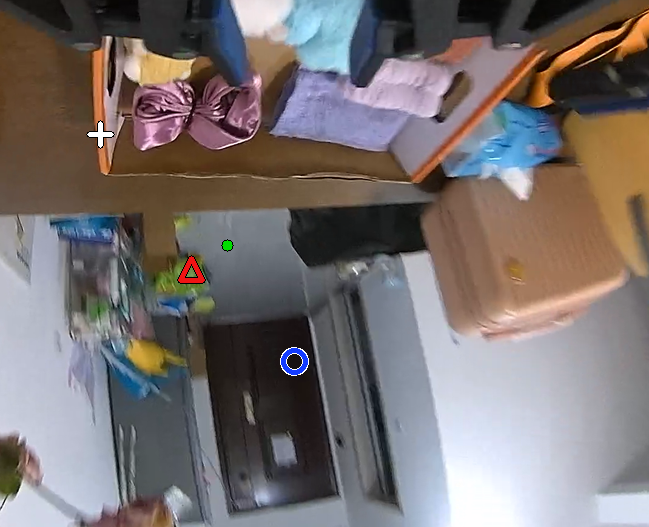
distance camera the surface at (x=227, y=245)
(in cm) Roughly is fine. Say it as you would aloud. Two hundred seventy-three centimetres
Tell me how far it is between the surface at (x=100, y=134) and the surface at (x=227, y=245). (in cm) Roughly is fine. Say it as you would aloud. Two hundred forty-seven centimetres
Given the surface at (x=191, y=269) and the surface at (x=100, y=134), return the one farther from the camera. The surface at (x=191, y=269)
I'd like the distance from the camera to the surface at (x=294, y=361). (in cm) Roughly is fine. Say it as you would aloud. Four hundred seventy-two centimetres
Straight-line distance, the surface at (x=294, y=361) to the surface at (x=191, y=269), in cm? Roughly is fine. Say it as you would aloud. Two hundred thirty-two centimetres
